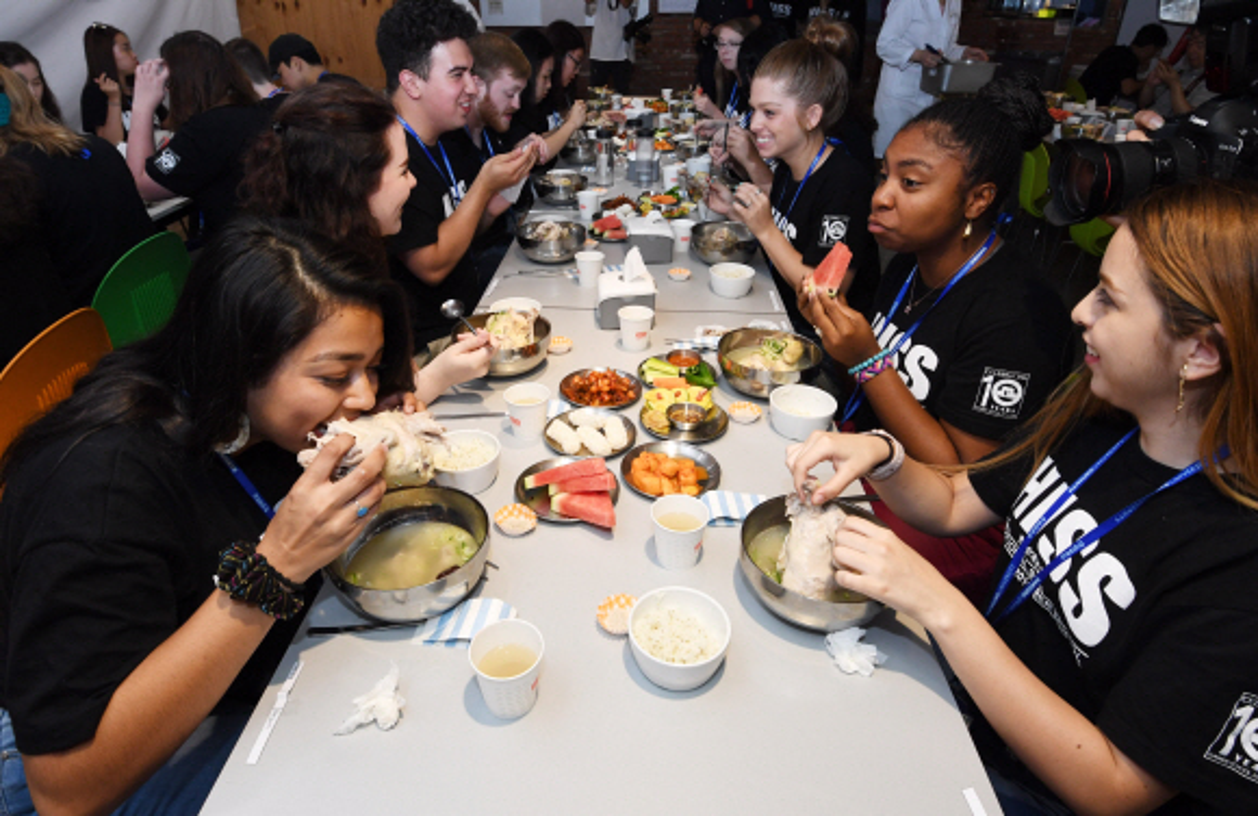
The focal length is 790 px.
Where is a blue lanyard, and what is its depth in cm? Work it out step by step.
Location: (1085, 537)
Edge pixels: (985, 613), (1226, 448)
Apparent size = √((1226 − 985)² + (613 − 448)²) = 292 px
Physical size ≈ 27.9 cm
Distance = focal length × physical size / apparent size = 790 × 27.9 / 292 = 75.5 cm
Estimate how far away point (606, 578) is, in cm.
87.1
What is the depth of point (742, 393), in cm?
124.3
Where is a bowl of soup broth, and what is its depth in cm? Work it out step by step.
Location: (415, 556)
Edge pixels: (343, 600), (484, 511)
Apparent size = √((484 − 343)² + (600 − 511)²) = 167 px
Physical size ≈ 18.3 cm
Distance = focal length × physical size / apparent size = 790 × 18.3 / 167 = 86.6 cm
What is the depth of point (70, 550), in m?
0.65
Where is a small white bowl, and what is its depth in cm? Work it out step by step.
Location: (705, 619)
Edge pixels: (675, 691), (686, 587)
Apparent size = √((686 − 675)² + (691 − 587)²) = 105 px
Physical size ≈ 10.1 cm
Distance = focal length × physical size / apparent size = 790 × 10.1 / 105 = 76.0 cm
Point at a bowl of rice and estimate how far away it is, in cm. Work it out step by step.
Location: (677, 636)
Edge pixels: (660, 589), (697, 686)
Apparent size = √((697 − 660)² + (686 − 589)²) = 104 px
Physical size ≈ 10.2 cm
Distance = focal length × physical size / apparent size = 790 × 10.2 / 104 = 77.5 cm
